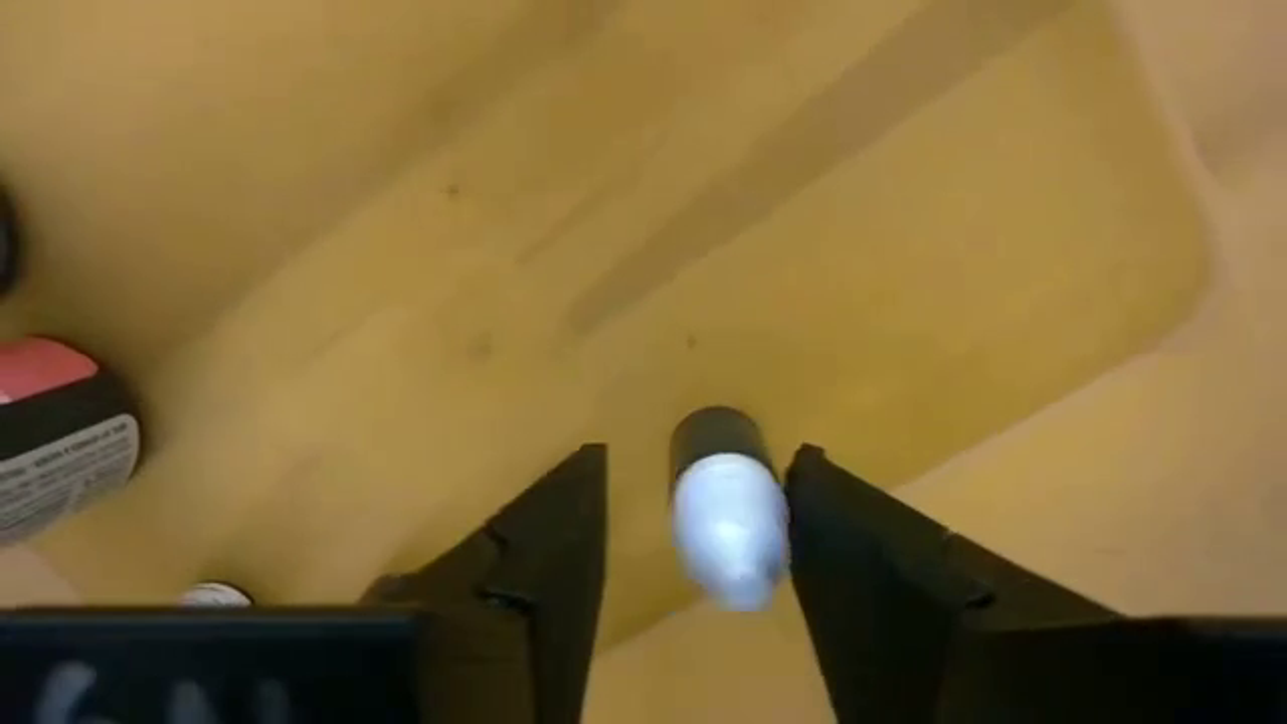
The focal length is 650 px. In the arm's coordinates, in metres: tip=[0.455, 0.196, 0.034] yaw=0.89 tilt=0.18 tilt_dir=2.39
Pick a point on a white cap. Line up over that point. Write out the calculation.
White cap: pixel (730, 501)
Going straight down, the gripper lands at: (708, 481)
Offset right in the image ≈ 0.002 m
Offset up in the image ≈ 0.001 m
Image right, in the arm's axes = (cos(yaw), sin(yaw)) = (cos(0.89), sin(0.89)) = (0.629, 0.777)
Image up, in the arm's axes = (-sin(yaw), cos(yaw)) = (-0.777, 0.629)
Move = offset right · image right + offset up · image up = 0.002 · (0.629, 0.777) + 0.001 · (-0.777, 0.629) = (0.000, 0.002) m
New position = tip + move = (0.455, 0.196) + (0.000, 0.002) = (0.455, 0.198) m
Length of the move = √(0.000² + 0.002²) = 0.002 m
Already lined up (within 0.02 m)? 0.002 < 0.02, so yes
